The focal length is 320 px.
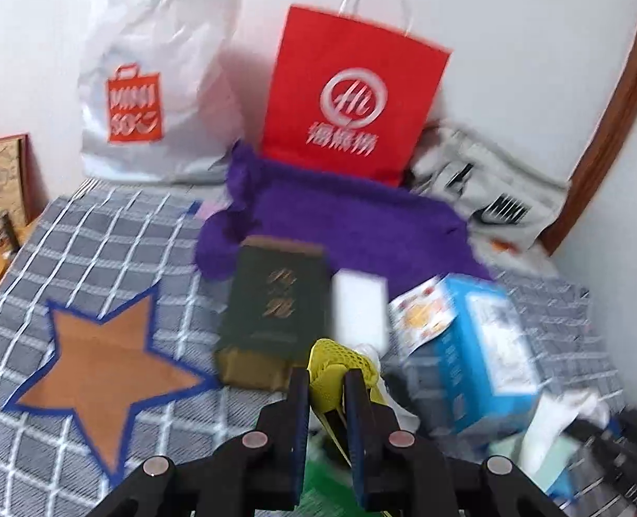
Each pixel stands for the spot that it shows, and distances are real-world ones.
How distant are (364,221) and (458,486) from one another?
16.46 inches

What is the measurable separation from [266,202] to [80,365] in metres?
0.312

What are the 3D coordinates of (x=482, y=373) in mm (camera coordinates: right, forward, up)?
(145, 244, -98)

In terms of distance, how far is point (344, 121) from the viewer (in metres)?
0.431

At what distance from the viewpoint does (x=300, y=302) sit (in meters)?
0.248

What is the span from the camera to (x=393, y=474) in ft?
0.198

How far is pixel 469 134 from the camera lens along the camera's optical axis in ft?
1.493

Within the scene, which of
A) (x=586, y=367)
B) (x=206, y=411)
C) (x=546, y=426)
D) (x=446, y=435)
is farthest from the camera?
(x=586, y=367)

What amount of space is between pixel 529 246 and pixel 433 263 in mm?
319

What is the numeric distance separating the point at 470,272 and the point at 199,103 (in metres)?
0.405

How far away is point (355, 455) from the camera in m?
0.070

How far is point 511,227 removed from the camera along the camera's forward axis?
52.2cm

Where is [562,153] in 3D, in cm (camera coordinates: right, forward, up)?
(57.2, 57.5, 27.2)

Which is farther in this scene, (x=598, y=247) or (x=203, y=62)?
(x=598, y=247)

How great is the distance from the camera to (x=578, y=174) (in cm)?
58.8

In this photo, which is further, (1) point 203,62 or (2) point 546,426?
(1) point 203,62

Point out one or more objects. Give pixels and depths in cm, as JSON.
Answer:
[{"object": "purple towel", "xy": [346, 221], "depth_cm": 44.7}, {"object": "dark green tin box", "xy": [273, 310], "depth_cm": 23.5}, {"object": "white sponge block", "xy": [362, 310], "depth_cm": 29.3}, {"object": "blue tissue pack", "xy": [477, 352], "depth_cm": 25.9}, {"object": "yellow pouch", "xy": [331, 367], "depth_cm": 11.7}, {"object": "red paper bag", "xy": [357, 96], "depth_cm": 40.4}]

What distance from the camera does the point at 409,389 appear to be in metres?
0.279
